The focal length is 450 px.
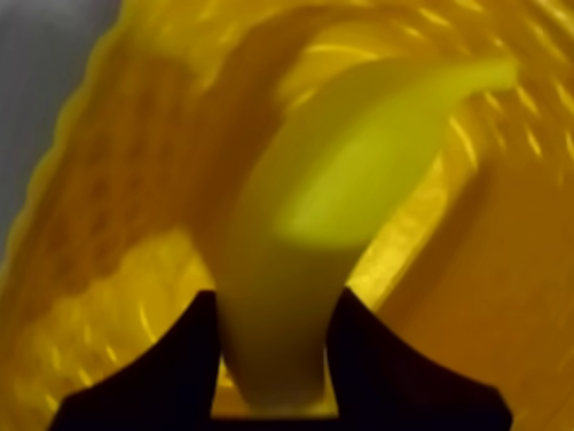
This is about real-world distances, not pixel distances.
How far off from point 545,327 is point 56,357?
7.53 inches

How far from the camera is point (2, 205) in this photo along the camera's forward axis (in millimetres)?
198

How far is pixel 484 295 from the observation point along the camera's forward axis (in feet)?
0.621

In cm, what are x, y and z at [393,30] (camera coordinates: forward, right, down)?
(16.9, 4.5, -7.6)

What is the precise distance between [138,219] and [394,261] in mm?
123

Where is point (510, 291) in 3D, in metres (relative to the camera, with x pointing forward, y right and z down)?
(0.177, 0.100, 0.034)

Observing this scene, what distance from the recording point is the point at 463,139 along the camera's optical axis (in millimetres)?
197

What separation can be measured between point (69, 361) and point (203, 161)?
10.0 centimetres

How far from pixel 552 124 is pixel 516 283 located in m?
0.071

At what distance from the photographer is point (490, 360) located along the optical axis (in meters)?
0.170

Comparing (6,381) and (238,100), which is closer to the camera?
(6,381)

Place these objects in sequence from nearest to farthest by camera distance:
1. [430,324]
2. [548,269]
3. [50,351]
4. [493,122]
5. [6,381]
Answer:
[6,381], [50,351], [548,269], [493,122], [430,324]

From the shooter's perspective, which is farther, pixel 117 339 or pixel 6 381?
pixel 117 339

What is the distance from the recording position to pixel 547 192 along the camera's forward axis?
168mm

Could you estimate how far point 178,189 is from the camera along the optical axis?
0.183 metres

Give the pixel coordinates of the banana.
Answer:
(341, 172)

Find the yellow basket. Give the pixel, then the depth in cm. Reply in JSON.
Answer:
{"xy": [525, 252], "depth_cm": 17.5}

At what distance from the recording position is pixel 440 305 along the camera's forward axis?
0.206 metres

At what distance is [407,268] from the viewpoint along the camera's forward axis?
21.7 cm
